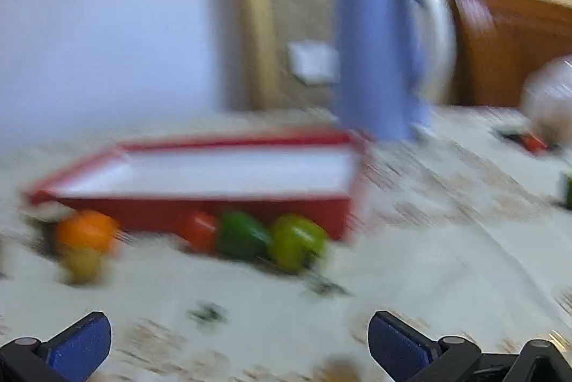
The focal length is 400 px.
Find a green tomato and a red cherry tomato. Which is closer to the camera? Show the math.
Green tomato: at (299, 241), depth ≈ 22.8 cm
Red cherry tomato: at (198, 228), depth ≈ 27.5 cm
Depths: 22.8 < 27.5
Answer: green tomato
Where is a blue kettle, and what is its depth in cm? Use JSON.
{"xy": [394, 66], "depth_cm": 46.9}
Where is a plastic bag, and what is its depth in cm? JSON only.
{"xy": [561, 103], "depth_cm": 36.9}
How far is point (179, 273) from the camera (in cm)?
25.5
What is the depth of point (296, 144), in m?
0.44
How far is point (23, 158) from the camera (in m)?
0.75
